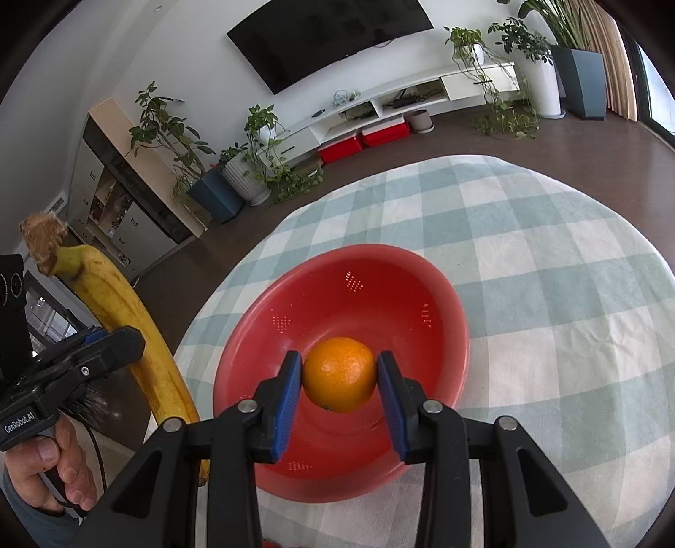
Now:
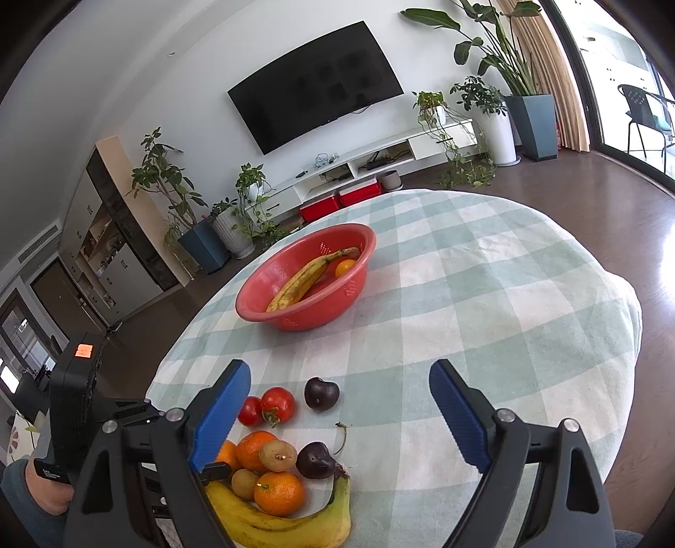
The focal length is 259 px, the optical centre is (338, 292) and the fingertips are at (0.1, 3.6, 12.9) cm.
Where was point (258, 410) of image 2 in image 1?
out of view
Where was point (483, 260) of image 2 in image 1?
[614, 373]
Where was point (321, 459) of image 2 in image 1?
out of view
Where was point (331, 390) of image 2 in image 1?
out of view
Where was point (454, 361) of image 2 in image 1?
out of view
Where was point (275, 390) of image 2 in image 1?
out of view
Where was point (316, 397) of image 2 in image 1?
out of view
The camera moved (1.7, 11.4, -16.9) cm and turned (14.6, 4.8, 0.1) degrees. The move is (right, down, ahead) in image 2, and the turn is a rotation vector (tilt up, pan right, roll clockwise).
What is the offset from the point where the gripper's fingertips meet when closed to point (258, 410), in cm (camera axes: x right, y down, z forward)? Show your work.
Match in image 1: out of view, so can't triangulate
Estimated depth ≈ 21.2 cm
Right of the camera ≈ -7.3 cm
Down from the camera ≈ 10.8 cm
Offset = (right, down, depth) − fingertips = (-7.3, 10.8, 21.2) − (0.1, 3.6, 12.9) = (-7.4, 7.2, 8.3) cm
Between the fingers? no
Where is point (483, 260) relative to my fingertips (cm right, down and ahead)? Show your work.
Match in image 1: (614, 373)
Lens distortion: too large to triangulate
Estimated depth ≈ 25.8 cm
Right of the camera ≈ 16.3 cm
Down from the camera ≈ -3.7 cm
Offset = (right, down, depth) − fingertips = (16.3, -3.7, 25.8) − (0.1, 3.6, 12.9) = (16.2, -7.3, 12.9) cm
Between the fingers? no
